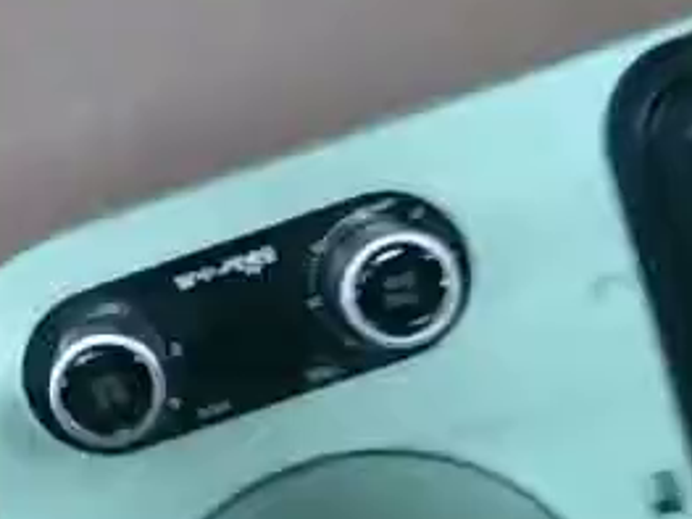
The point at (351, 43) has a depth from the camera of 34 cm.
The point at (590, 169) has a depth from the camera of 31 cm.
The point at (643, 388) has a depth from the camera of 32 cm.
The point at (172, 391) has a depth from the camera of 29 cm.
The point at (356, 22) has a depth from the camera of 34 cm.
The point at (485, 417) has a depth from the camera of 32 cm.
